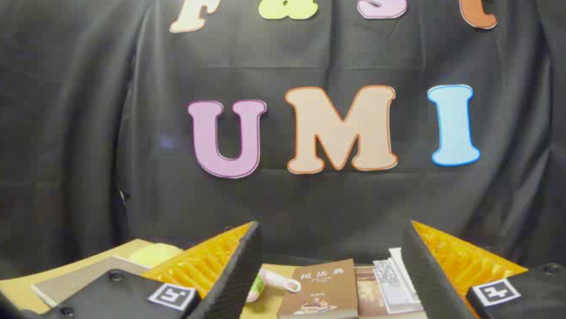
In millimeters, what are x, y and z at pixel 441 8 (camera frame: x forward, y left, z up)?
(802, -595, 659)

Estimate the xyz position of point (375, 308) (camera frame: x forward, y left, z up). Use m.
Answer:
(0.507, -0.175, -0.383)

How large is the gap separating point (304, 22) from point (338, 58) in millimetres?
225

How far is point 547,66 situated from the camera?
642mm

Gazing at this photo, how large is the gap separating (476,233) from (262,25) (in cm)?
120.1

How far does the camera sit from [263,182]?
39.10 inches

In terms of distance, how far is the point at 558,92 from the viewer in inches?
23.93

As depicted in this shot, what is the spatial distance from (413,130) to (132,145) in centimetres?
109.8

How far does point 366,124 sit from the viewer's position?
899mm

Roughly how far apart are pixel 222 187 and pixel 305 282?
52.1 cm

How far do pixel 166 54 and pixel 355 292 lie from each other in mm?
1202

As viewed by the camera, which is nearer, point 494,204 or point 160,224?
point 494,204

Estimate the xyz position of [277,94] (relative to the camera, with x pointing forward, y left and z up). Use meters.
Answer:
(0.973, 0.024, 0.263)

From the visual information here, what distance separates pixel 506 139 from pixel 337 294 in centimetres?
76.9

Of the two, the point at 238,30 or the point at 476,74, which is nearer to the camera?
the point at 476,74

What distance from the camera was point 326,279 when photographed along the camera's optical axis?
0.64 m

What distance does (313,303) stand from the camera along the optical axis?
0.54 m

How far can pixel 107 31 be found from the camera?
3.082ft

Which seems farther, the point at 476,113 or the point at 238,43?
the point at 238,43

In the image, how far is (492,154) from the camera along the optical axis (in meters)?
0.75

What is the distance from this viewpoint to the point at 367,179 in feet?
2.96
